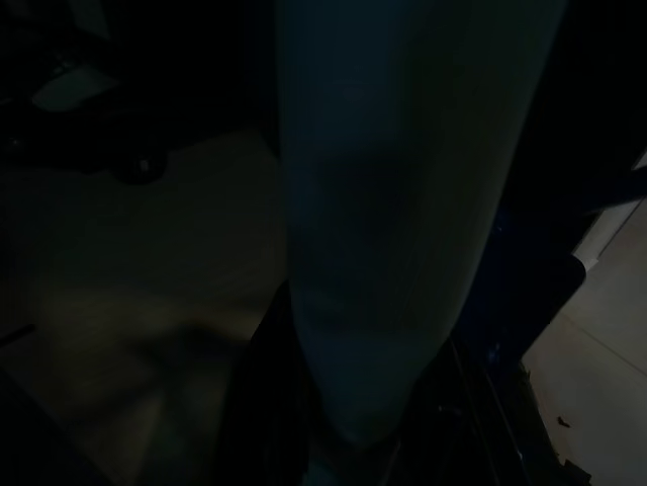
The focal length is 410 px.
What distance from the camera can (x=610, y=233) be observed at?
2.601 feet

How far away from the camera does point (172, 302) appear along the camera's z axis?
0.88 m

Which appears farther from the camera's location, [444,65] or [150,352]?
[150,352]

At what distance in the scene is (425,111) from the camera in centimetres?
7.5

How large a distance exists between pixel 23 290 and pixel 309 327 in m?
1.04

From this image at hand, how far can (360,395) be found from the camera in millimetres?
69

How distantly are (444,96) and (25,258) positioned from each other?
1097 millimetres

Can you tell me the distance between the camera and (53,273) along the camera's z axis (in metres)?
0.90

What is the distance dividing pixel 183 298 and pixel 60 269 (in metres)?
0.29

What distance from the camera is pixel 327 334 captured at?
65 mm

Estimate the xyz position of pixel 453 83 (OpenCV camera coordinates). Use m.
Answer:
(0.022, -0.028, 0.074)

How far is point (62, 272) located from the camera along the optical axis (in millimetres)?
902

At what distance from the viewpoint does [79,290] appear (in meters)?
0.88

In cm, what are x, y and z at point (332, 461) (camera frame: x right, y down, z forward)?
(0.0, 4.0, 7.6)

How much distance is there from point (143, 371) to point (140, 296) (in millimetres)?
165

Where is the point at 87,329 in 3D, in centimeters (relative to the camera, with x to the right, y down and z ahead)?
(-49.6, 17.8, 83.8)

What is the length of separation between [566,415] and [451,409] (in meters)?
0.82

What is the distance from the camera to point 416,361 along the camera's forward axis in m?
0.07

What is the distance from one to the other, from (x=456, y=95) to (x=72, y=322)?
3.173 ft

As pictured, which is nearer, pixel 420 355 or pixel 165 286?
pixel 420 355

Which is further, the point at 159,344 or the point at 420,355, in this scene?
the point at 159,344
